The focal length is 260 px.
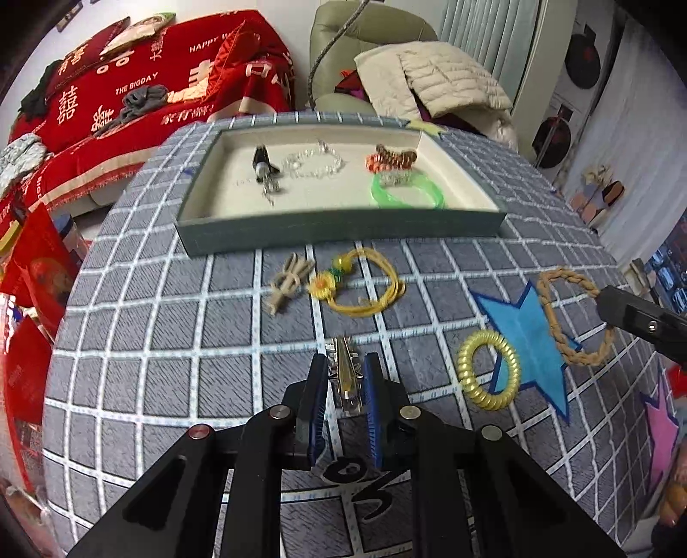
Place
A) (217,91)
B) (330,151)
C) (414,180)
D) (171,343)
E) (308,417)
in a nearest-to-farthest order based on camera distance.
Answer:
(308,417)
(171,343)
(414,180)
(330,151)
(217,91)

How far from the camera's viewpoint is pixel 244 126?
282mm

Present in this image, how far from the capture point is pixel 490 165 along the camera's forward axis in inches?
15.12

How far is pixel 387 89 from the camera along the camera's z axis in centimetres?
61.7

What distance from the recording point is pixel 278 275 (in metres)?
0.181

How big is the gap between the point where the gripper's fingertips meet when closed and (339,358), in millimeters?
10

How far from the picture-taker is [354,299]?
18.0cm

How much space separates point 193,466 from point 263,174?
0.252 meters

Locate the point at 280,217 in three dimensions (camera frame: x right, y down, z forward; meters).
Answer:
(-0.046, -0.054, 0.176)

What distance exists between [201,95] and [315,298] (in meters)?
1.334

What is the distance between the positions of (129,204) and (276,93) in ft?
2.501

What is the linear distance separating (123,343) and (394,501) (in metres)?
0.199

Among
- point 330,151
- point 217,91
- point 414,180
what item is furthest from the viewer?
point 217,91

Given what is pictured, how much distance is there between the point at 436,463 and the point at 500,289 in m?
0.190

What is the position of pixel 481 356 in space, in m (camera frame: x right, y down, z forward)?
(0.093, 0.044, 0.163)

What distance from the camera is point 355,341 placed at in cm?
16.2

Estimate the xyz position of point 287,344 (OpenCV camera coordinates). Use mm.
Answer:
(-36, 30, 155)

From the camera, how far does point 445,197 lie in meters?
0.276

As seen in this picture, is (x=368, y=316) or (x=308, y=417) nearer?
(x=308, y=417)

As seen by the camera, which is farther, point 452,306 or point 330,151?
point 330,151

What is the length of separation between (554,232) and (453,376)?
30.1 cm

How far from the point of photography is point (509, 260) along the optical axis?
229 millimetres

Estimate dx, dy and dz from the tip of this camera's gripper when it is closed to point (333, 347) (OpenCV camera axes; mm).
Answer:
(-8, -3, 25)

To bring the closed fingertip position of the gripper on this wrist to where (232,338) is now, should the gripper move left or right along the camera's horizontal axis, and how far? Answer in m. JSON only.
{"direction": "left", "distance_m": 0.070}

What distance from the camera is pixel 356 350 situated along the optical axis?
158 millimetres

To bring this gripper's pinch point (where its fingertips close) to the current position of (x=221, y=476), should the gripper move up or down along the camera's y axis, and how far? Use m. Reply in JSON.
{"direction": "down", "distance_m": 0.021}
